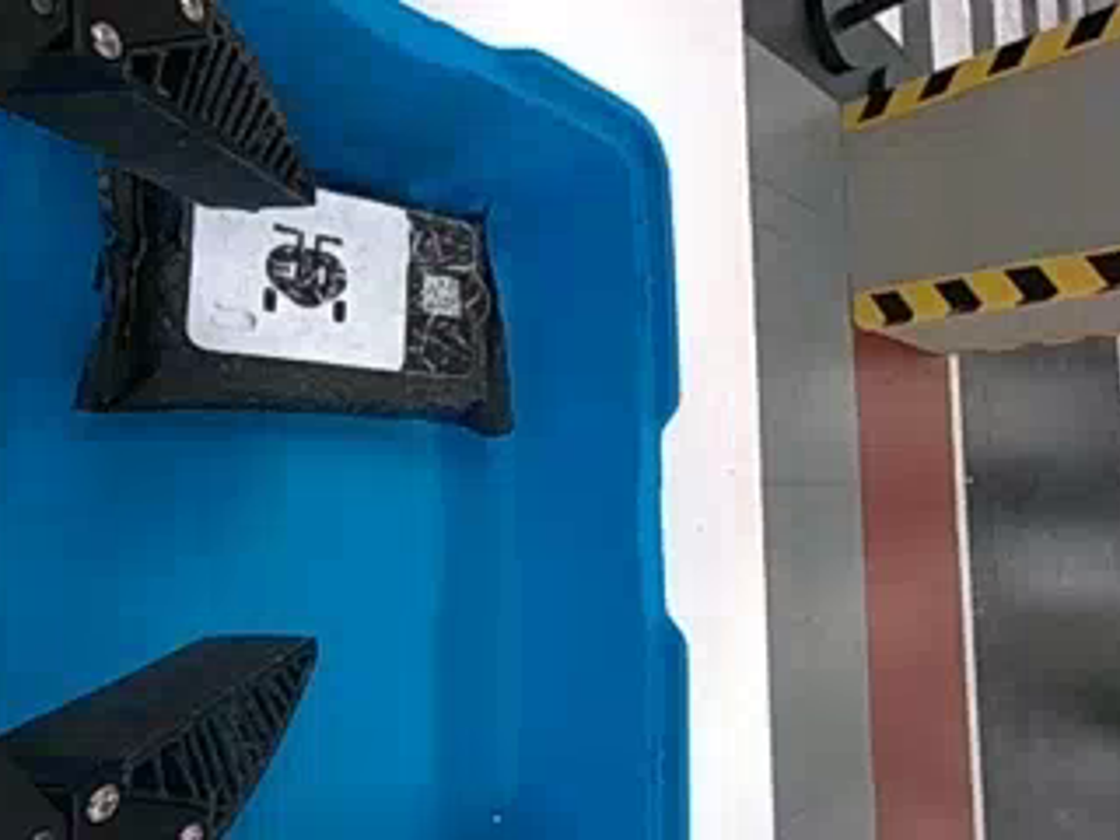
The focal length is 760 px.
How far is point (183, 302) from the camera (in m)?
0.222
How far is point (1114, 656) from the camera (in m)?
4.710
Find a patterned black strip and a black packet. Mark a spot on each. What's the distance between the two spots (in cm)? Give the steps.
Patterned black strip: pixel (1030, 281), depth ≈ 200.3 cm
Black packet: pixel (439, 383), depth ≈ 28.6 cm
Gap across the image ≈ 126.6 cm
Depth gap = 200.3 - 28.6 = 171.7 cm
Straight-line distance = sqrt(gap across the image^2 + depth gap^2) = sqrt(126.6^2 + 171.7^2) = 213.3 cm
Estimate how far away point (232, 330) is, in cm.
23.2
